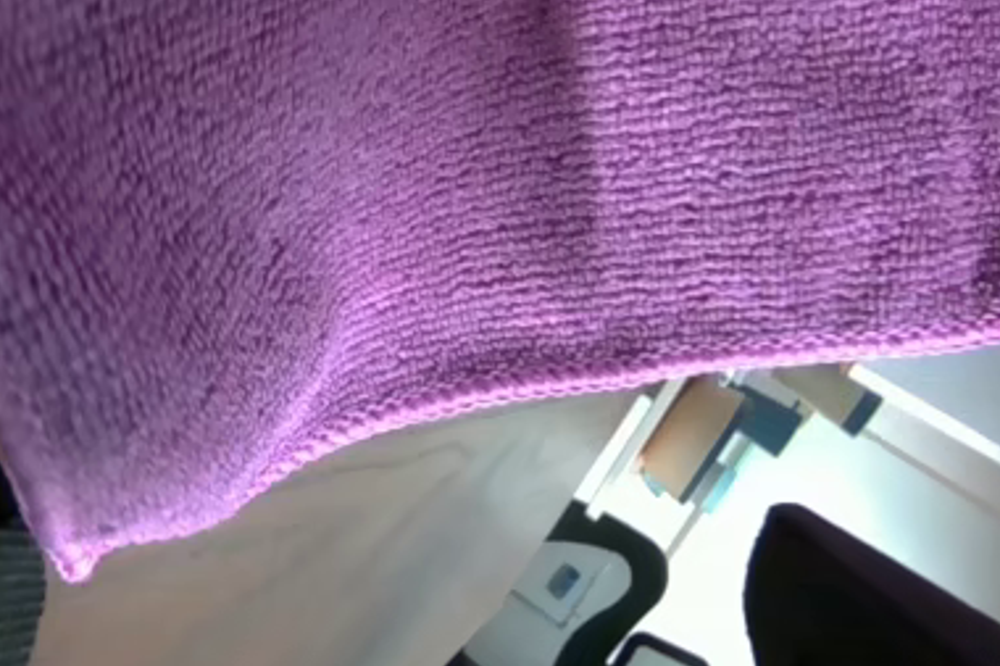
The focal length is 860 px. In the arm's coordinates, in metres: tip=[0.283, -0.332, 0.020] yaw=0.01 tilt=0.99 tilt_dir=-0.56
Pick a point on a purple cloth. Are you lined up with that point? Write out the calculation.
Purple cloth: at (711, 85)
Going straight down, the gripper lands at: (232, 429)
Offset right in the image ≈ 0.066 m
Offset up in the image ≈ 0.021 m
Image right, in the arm's axes = (cos(yaw), sin(yaw)) = (cos(0.01), sin(0.01)) = (1.000, 0.010)
Image up, in the arm's axes = (-sin(yaw), cos(yaw)) = (-0.010, 1.000)
Move = offset right × image right + offset up × image up = 0.066 × (1.000, 0.010) + 0.021 × (-0.010, 1.000) = (0.066, 0.022) m
New position = tip + move = (0.283, -0.332) + (0.066, 0.022) = (0.349, -0.310) m
Length of the move = √(0.066² + 0.022²) = 0.070 m
Lined up (within 0.02 m)? 0.070 ≥ 0.02, so no
